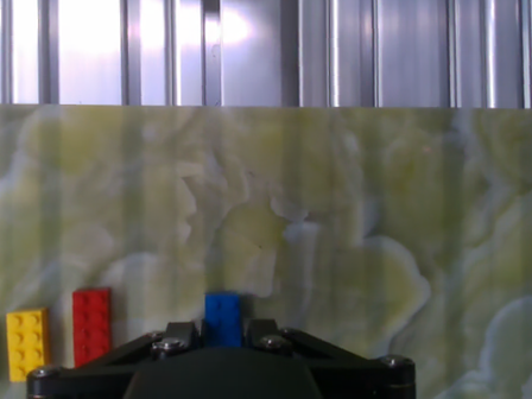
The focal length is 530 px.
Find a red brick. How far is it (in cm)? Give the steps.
Pixel: (92, 325)
Opposite edges: (72, 327), (110, 326)
Size in the image = sqrt((110 - 72)^2 + (327 - 326)^2) = 38 px
True size: about 1.8 cm
Distance from the camera = focal length * true size / size in the image = 530 * 1.8 / 38 = 25.1 cm
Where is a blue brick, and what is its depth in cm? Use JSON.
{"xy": [222, 316], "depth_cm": 23.6}
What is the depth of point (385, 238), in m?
0.27
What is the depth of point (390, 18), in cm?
27.3
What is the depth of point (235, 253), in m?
0.27
